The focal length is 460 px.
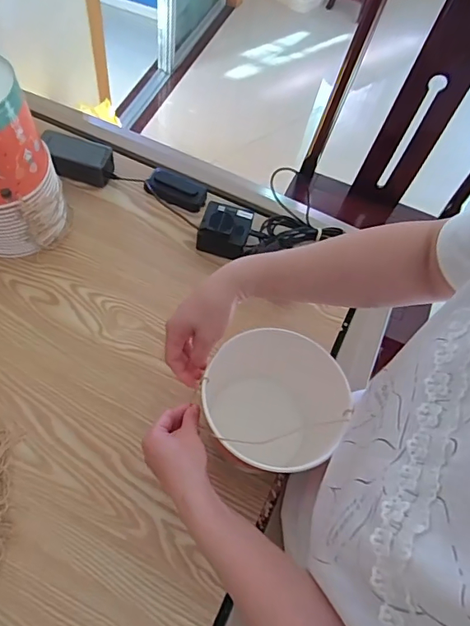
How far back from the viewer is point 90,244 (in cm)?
73.3

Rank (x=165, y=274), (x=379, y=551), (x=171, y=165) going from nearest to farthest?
(x=379, y=551)
(x=165, y=274)
(x=171, y=165)

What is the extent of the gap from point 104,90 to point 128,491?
1.522 metres

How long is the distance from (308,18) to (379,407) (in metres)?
2.590

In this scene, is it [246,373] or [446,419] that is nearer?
[446,419]

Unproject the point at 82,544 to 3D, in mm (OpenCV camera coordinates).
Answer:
(-192, 284, 535)

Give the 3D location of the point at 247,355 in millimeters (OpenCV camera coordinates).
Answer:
(8, 60, 643)

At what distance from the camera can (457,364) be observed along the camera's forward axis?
1.115 ft

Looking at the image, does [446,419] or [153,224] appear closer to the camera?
[446,419]

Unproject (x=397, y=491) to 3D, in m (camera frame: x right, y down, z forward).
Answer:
(0.103, 0.120, 0.324)

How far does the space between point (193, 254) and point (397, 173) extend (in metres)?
0.761

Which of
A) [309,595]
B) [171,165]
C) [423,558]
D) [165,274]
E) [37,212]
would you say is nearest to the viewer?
[423,558]

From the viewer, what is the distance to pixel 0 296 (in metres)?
0.666

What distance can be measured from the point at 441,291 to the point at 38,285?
1.780 feet

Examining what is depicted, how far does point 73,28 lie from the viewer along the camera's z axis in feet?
4.819

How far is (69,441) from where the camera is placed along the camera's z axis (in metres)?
0.584

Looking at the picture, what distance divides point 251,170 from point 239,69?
0.458m

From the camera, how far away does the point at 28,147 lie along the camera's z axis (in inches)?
22.73

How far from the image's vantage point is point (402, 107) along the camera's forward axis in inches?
46.64

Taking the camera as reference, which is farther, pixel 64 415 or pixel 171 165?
pixel 171 165

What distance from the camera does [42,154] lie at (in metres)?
0.614

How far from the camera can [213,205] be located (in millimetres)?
745

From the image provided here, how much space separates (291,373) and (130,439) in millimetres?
238
